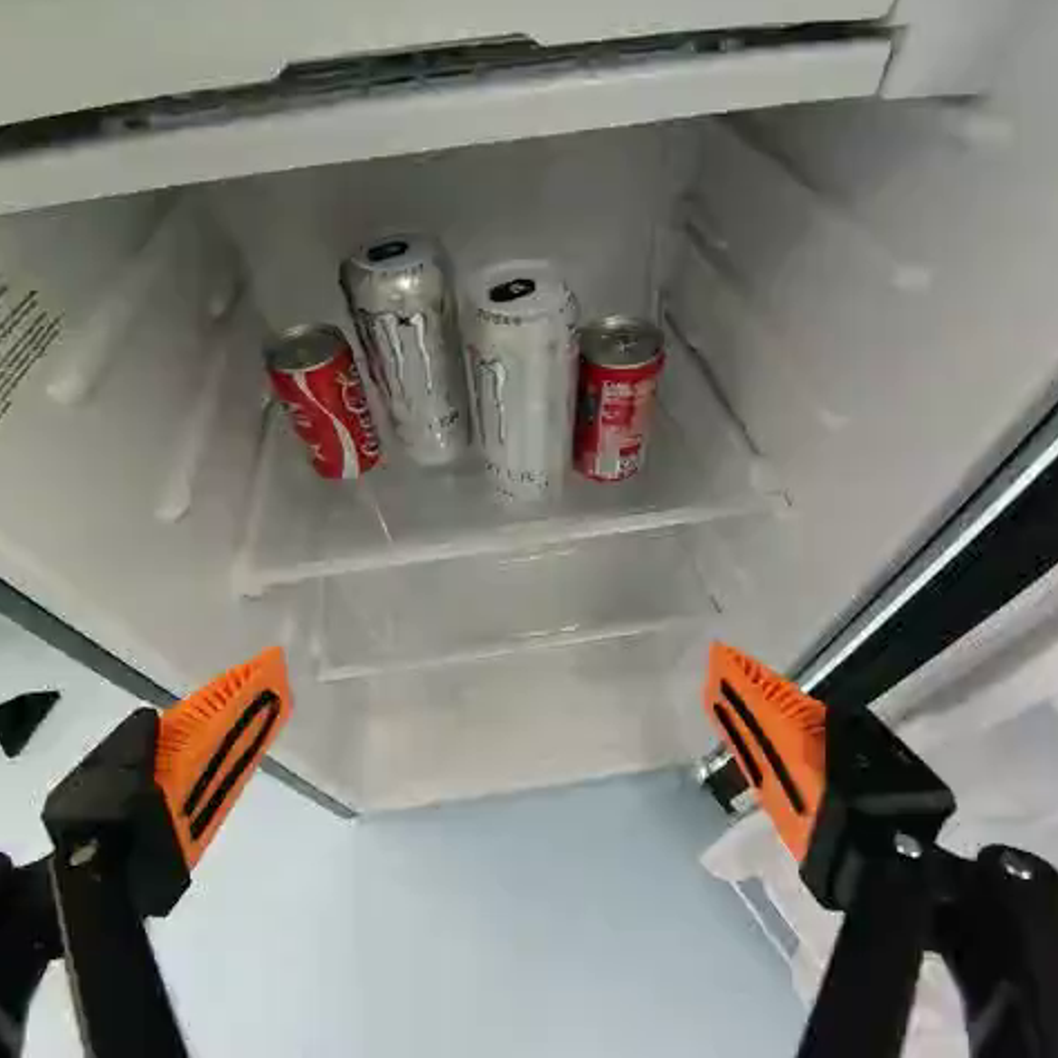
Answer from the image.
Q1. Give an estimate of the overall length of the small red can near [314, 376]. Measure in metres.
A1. about 0.110 m

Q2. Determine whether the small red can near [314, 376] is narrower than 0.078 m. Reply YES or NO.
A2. YES

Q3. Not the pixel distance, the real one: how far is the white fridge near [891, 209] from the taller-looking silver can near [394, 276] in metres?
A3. about 0.255 m

